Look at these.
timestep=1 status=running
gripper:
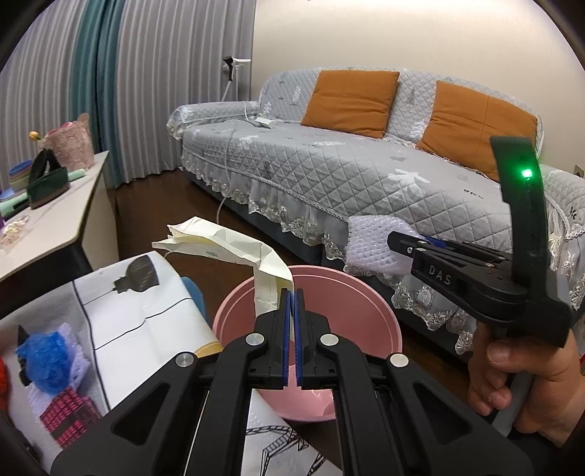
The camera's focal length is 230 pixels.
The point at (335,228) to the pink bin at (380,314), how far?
30 cm.
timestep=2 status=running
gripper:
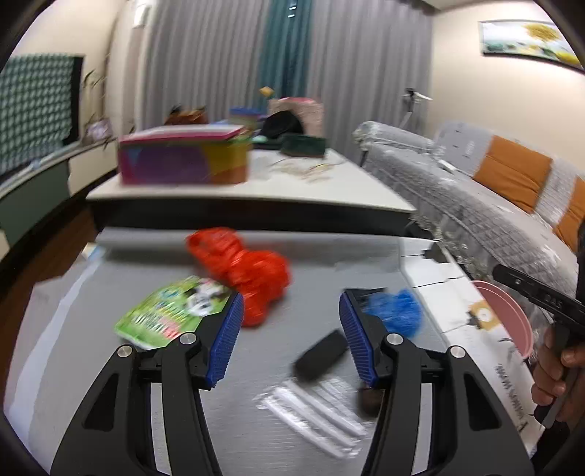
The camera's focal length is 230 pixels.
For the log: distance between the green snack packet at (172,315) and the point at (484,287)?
65 cm.
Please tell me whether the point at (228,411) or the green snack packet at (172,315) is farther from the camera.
The green snack packet at (172,315).
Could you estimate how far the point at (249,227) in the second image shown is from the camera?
34 cm.
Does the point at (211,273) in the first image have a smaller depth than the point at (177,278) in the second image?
No.
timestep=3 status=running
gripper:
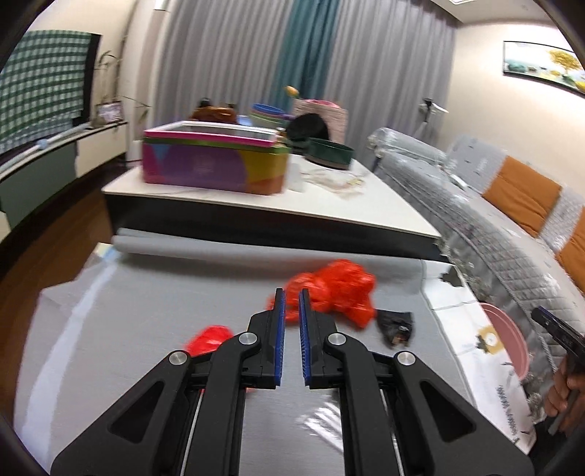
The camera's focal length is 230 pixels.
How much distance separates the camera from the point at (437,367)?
23 cm.
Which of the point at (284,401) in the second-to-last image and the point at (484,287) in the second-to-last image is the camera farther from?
The point at (484,287) in the second-to-last image.
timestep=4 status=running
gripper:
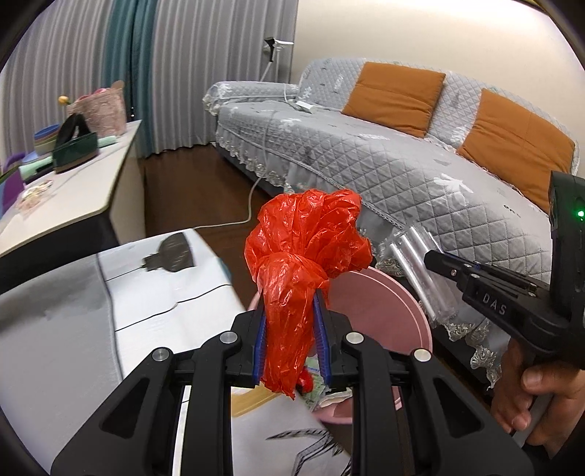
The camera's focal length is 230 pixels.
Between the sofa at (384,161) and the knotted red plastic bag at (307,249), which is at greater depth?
The sofa.
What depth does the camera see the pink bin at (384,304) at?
34 cm.
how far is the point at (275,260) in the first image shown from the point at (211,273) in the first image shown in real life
69 cm.
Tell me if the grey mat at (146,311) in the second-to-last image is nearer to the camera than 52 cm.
Yes.
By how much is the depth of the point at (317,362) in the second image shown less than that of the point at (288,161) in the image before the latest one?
16 cm.
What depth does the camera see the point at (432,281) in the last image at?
18 cm.
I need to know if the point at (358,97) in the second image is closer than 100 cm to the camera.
No.
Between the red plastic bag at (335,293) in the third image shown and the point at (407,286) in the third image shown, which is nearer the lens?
The red plastic bag at (335,293) in the third image shown.
